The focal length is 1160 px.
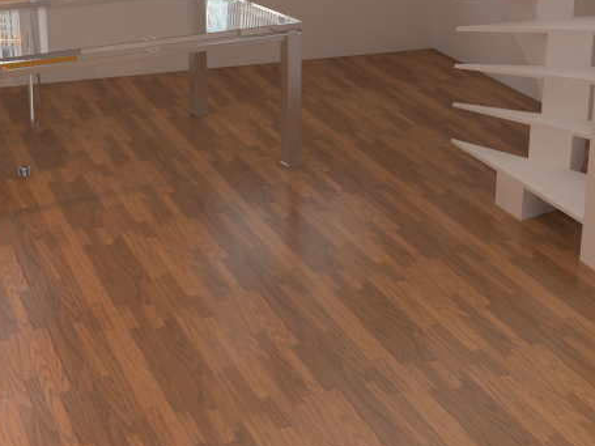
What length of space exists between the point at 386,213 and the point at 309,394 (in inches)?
62.9

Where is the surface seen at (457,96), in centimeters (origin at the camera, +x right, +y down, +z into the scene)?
(98, -78, 708)

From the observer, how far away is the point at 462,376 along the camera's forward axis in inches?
157

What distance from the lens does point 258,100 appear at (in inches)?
275

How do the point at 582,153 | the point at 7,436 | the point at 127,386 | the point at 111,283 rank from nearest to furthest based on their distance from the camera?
the point at 7,436 < the point at 127,386 < the point at 111,283 < the point at 582,153

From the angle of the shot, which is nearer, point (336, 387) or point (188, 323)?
point (336, 387)

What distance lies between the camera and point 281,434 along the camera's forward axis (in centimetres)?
367

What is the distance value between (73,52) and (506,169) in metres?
2.01

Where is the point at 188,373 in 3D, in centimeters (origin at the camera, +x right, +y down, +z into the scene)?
(-36, 50, 403)

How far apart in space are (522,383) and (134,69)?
4.23m

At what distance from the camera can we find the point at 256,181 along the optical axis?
5.71 meters

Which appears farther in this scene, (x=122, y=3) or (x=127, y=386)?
(x=122, y=3)

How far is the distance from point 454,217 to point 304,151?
1143 millimetres

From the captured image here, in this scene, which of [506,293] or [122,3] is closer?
[506,293]

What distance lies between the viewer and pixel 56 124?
21.4 feet

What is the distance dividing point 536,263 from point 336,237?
34.5 inches

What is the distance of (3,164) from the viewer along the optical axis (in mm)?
5926

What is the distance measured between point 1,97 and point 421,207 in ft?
9.46

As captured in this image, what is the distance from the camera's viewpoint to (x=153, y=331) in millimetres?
4304

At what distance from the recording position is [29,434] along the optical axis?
3.70 m

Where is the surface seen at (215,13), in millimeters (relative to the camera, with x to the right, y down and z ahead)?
(-409, -1039, 5760)

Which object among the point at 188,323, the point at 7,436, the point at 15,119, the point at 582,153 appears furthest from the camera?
the point at 15,119

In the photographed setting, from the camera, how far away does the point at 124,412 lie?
3.81 meters
